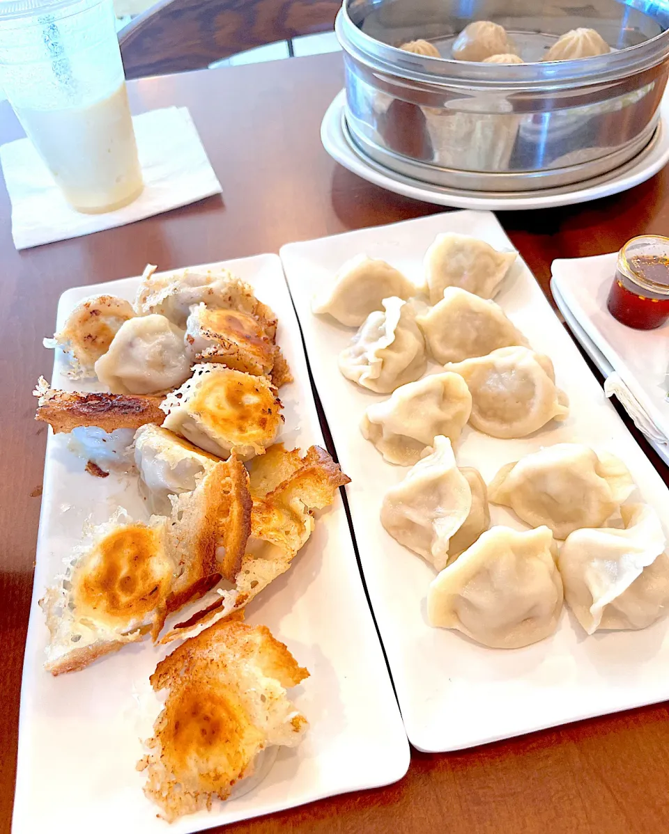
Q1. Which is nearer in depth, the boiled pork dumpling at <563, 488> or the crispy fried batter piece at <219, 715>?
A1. The crispy fried batter piece is nearer the lens.

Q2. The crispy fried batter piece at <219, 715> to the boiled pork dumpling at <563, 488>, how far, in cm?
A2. Around 17.3 cm, point to point.

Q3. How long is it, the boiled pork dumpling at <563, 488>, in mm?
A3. My estimate is 65 mm.

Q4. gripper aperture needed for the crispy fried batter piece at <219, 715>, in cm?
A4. The crispy fried batter piece at <219, 715>: about 5.6 cm.

